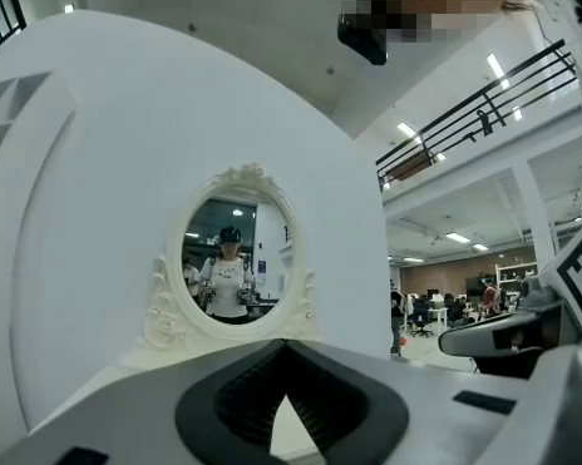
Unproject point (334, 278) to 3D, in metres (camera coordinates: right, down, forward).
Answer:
(0.204, 0.216, 0.859)

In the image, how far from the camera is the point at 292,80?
164.72 inches

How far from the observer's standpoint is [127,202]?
0.578 meters

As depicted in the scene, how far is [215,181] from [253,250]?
1.038ft

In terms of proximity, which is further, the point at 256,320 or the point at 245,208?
the point at 245,208

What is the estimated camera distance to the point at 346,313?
84.5 cm

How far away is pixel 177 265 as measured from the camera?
23.11 inches

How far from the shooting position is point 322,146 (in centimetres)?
108.7

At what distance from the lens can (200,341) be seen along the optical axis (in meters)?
0.545

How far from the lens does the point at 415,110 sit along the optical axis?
13.866 ft

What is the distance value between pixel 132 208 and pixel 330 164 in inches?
39.09

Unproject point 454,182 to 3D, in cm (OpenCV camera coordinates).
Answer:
(218.1, -70.9, 208.6)

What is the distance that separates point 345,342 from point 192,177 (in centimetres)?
100.5

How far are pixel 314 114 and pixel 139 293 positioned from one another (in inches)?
53.04

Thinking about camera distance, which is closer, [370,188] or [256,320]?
[256,320]

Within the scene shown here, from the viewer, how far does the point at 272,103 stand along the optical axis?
3.332ft

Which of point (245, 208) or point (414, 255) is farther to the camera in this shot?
point (414, 255)

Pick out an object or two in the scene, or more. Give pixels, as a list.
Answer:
- mirror (236,260)
